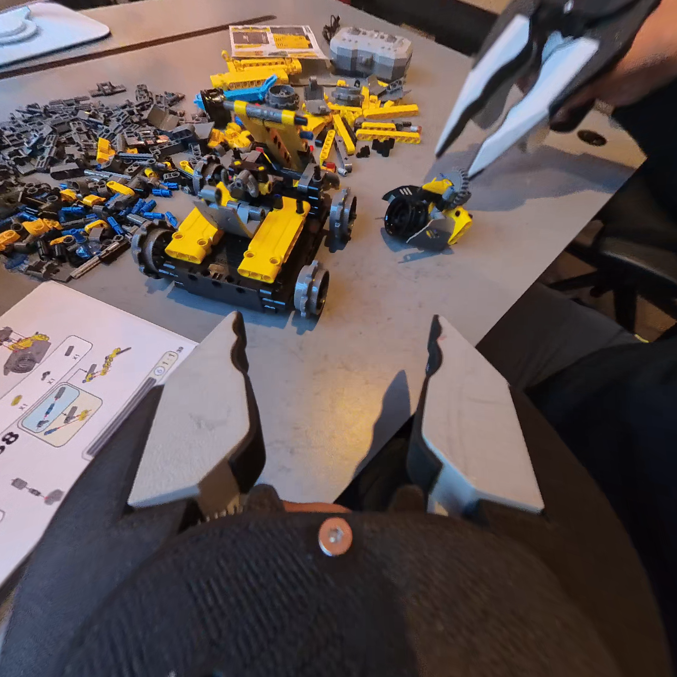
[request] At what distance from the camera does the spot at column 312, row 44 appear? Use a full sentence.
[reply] Relative to the camera, the spot at column 312, row 44 sits at a depth of 43.5 centimetres.
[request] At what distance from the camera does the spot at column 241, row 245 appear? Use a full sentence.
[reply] Relative to the camera, the spot at column 241, row 245 sits at a depth of 19.0 centimetres.
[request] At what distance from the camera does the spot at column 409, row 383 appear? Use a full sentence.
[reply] Relative to the camera, the spot at column 409, row 383 sits at a depth of 18.5 centimetres.
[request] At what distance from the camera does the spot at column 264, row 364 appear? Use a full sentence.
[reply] Relative to the camera, the spot at column 264, row 364 sits at a depth of 18.5 centimetres.
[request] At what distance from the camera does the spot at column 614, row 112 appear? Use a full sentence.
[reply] Relative to the camera, the spot at column 614, row 112 sits at a depth of 27.4 centimetres.
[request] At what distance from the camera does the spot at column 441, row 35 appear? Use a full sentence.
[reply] Relative to the camera, the spot at column 441, row 35 sits at a depth of 49.3 centimetres.
